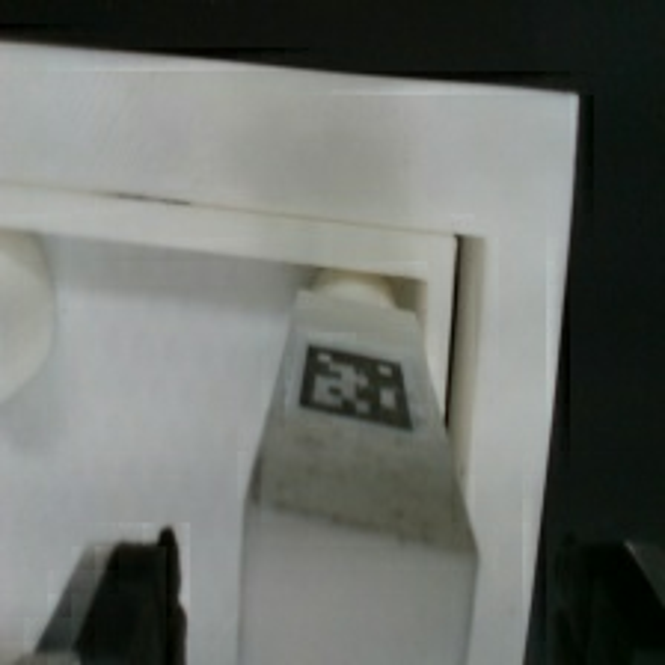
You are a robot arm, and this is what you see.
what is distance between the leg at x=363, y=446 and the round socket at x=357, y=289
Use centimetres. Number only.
5.0
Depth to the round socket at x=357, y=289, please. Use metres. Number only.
0.124
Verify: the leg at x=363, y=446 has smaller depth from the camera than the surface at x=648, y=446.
yes
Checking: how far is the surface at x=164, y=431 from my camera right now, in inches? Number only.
6.2
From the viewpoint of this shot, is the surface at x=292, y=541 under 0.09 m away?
yes
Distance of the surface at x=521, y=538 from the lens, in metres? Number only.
0.127
